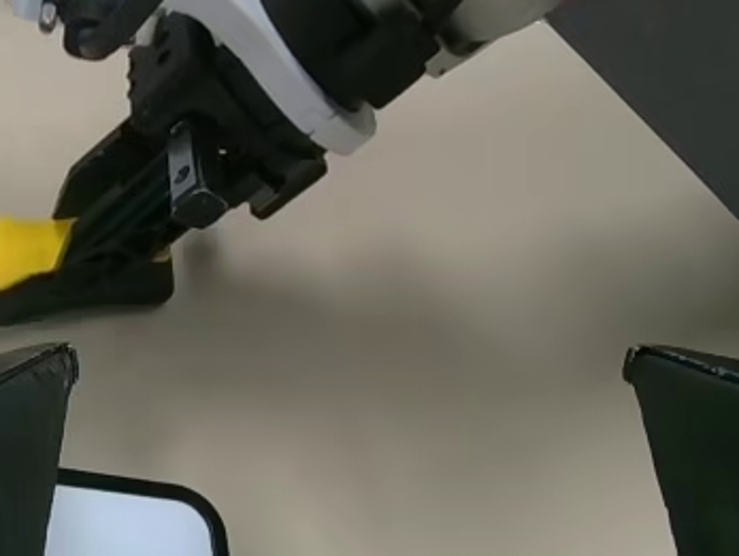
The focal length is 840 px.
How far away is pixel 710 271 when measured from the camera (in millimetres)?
320

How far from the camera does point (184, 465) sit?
0.266m

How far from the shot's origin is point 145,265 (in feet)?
0.973

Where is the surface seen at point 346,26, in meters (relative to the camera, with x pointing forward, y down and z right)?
(0.233, -0.069, -0.007)

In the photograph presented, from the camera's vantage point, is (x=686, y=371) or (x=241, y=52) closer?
(x=686, y=371)

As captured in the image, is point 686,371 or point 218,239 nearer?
point 686,371

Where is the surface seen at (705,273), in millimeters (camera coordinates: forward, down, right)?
(319, -1, 121)

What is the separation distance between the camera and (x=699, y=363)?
9.5 centimetres

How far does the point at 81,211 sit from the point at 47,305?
0.037 meters

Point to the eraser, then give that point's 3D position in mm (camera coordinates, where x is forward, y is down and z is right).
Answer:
(33, 260), at (291, -6, -120)

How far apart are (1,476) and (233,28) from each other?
172mm

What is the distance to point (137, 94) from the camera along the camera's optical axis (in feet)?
0.823

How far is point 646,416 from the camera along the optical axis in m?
0.106

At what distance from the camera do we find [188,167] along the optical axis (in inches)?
9.80

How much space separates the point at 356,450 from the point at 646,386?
0.555 ft

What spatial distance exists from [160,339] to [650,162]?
0.211m

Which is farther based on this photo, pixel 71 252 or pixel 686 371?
pixel 71 252

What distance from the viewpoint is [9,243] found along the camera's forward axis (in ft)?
0.969
